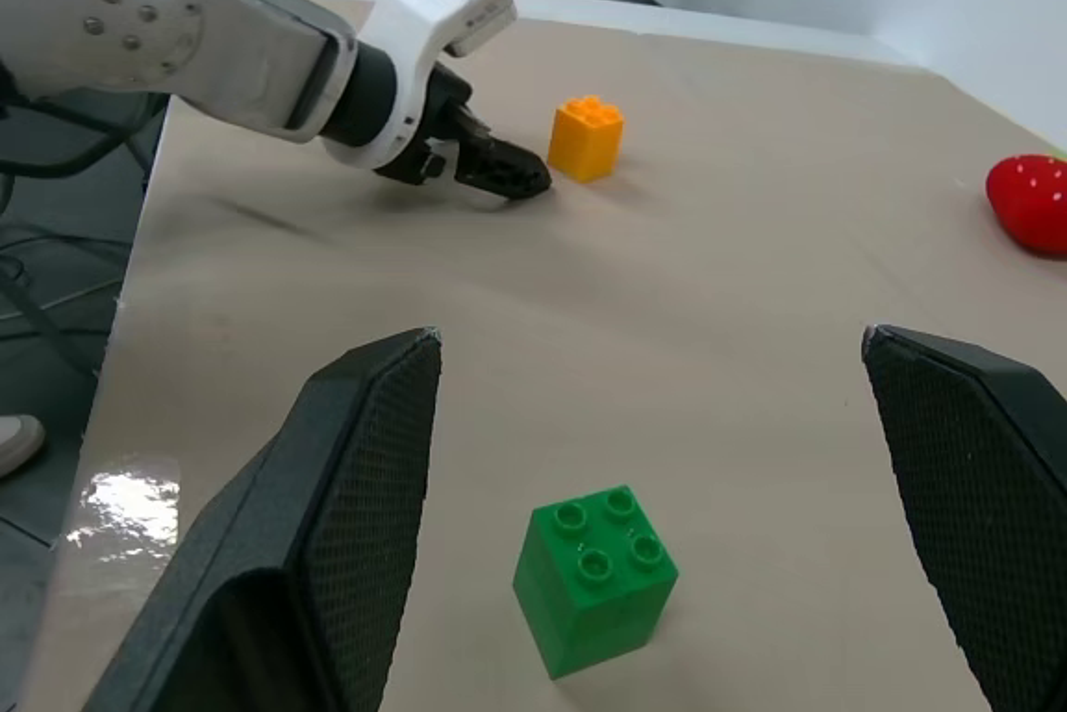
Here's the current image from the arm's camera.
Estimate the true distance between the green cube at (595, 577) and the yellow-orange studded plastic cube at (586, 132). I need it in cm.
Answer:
27.9 cm
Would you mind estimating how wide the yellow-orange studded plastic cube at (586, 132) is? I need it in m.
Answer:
0.040 m
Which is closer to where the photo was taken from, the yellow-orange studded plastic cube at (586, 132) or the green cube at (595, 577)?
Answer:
the green cube
